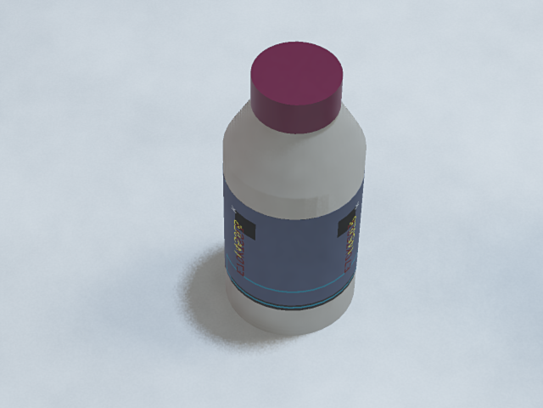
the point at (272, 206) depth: 48.6 cm.
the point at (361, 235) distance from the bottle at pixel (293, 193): 9.5 cm.
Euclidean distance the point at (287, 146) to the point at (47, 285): 12.8 cm.
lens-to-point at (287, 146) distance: 47.6 cm.
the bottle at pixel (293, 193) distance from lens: 48.1 cm.
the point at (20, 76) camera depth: 62.8 cm.
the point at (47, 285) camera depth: 55.3 cm.
